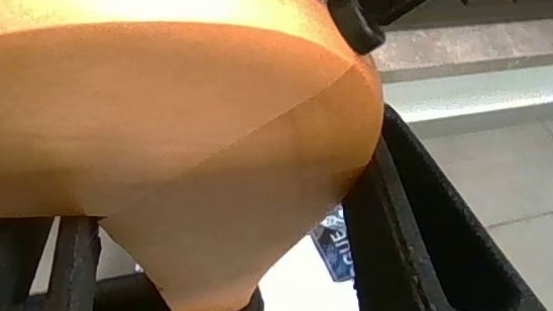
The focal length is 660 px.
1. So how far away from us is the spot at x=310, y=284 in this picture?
0.83 m
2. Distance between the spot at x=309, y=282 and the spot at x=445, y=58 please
0.68 m
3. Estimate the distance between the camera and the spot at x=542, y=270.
1.46 m
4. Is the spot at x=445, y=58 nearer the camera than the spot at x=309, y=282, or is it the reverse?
the spot at x=309, y=282
